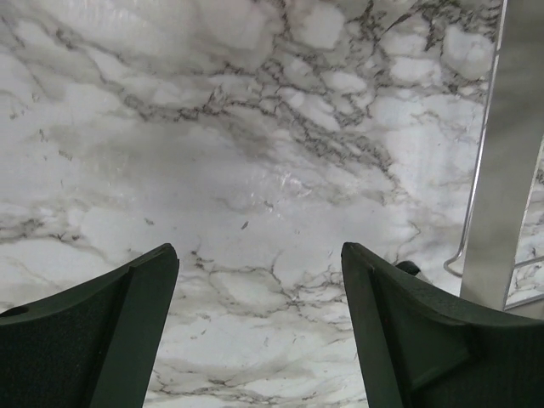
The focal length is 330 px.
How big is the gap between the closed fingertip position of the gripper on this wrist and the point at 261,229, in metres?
0.06

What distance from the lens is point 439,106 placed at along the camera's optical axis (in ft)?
0.65

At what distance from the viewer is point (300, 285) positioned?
0.24 meters

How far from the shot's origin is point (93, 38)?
0.483 ft

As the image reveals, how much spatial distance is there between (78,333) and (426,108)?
203 millimetres

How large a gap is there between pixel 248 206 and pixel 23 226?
122mm

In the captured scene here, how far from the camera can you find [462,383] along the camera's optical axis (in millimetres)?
60

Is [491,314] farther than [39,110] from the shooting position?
No

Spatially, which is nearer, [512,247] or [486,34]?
[512,247]

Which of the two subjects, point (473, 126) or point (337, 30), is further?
point (473, 126)

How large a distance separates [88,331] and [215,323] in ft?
0.54

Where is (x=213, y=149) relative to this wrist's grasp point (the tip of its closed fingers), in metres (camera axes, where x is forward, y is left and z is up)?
(0.032, 0.026, 0.051)

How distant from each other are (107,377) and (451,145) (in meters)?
0.22

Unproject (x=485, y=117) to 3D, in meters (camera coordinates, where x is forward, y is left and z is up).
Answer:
(0.210, -0.134, 0.058)

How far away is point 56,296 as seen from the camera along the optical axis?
0.09 metres

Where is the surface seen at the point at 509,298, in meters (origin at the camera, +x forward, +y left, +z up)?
(0.297, -0.212, -0.081)

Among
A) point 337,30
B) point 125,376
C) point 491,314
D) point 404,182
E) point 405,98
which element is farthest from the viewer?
point 404,182

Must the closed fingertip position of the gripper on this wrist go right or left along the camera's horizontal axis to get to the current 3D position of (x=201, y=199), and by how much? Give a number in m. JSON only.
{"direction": "left", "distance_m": 0.035}

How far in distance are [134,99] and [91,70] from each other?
0.02 metres

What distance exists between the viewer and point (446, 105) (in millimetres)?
200

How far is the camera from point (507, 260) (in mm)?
160

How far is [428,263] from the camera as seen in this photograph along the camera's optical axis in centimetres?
25.5

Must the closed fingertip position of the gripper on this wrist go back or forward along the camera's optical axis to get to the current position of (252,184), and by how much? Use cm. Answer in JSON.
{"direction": "forward", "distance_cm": 4.6}

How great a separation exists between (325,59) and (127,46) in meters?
0.10

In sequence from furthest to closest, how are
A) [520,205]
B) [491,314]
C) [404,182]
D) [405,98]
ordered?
[404,182] > [405,98] > [520,205] > [491,314]

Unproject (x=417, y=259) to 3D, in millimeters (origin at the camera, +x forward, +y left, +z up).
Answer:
(251, -108, -39)

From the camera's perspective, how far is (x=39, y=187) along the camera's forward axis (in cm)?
16.9
